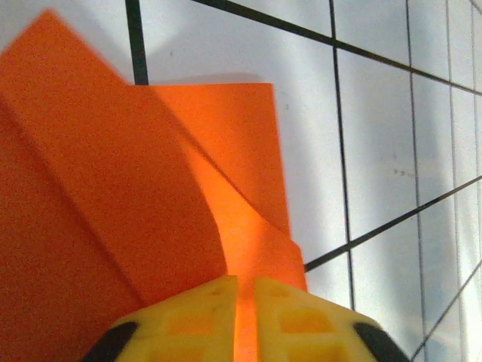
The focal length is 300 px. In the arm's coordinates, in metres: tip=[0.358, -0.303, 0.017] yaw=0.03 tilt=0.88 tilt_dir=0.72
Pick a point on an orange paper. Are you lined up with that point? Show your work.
Orange paper: at (151, 188)
Going straight down, the gripper lands at: (230, 286)
Offset right in the image ~ -0.028 m
Offset up in the image ~ 0.032 m
Image right, in the arm's axes = (cos(yaw), sin(yaw)) = (cos(0.03), sin(0.03)) = (1.000, 0.030)
Image up, in the arm's axes = (-sin(yaw), cos(yaw)) = (-0.030, 1.000)
Move = offset right * image right + offset up * image up = -0.028 * (1.000, 0.030) + 0.032 * (-0.030, 1.000) = (-0.029, 0.031) m
New position = tip + move = (0.358, -0.303) + (-0.029, 0.031) = (0.329, -0.272) m
Distance to move = sqrt((-0.029)**2 + 0.031**2) = 0.042 m
Lined up (within 0.02 m)? 0.042 >= 0.02, so no
